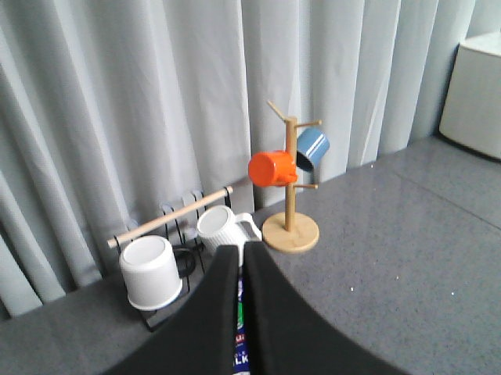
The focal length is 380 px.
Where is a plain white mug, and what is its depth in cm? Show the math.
Position in the image: (153, 283)
Endpoints: (140, 238), (160, 307)
Size in pixels = √((160 − 140)² + (307 − 238)²) = 72 px
Physical size ≈ 12.2 cm
Depth = focal length × physical size ÷ size in pixels = 380 × 12.2 ÷ 72 = 64.4 cm
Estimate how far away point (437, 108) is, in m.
1.19
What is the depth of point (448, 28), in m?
1.04
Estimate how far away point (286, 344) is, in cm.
6.6
